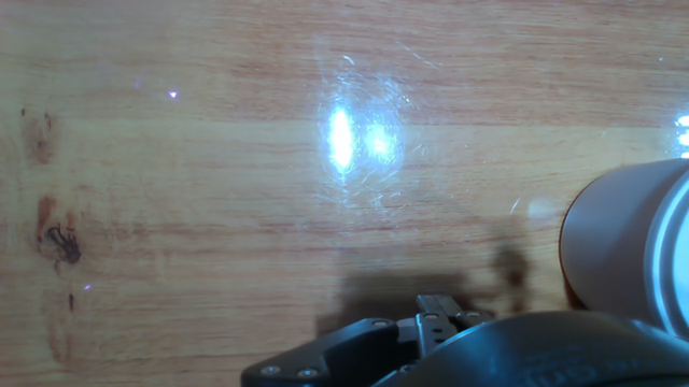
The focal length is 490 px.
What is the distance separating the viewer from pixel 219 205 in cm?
39.1

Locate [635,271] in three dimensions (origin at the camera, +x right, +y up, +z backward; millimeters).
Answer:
(161, -43, -278)

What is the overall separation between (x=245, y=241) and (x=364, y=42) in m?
0.186

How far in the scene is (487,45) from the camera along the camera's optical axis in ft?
1.273

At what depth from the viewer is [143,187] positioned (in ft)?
1.284

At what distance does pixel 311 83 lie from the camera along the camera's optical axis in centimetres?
39.1

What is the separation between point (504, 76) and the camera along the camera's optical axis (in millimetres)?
388

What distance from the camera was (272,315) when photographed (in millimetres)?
389

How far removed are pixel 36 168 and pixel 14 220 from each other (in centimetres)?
4.6

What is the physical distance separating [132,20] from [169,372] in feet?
0.927

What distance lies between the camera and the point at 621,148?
0.387 metres

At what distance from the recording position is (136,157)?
392 millimetres

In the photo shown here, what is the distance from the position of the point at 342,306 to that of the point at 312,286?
0.029m

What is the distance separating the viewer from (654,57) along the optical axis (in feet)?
1.266

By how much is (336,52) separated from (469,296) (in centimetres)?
22.3

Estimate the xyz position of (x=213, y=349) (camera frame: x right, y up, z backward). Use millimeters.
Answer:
(-110, -123, -389)

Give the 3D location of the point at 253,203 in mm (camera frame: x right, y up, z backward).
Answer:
(-79, -7, -391)

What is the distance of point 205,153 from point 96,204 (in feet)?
0.315
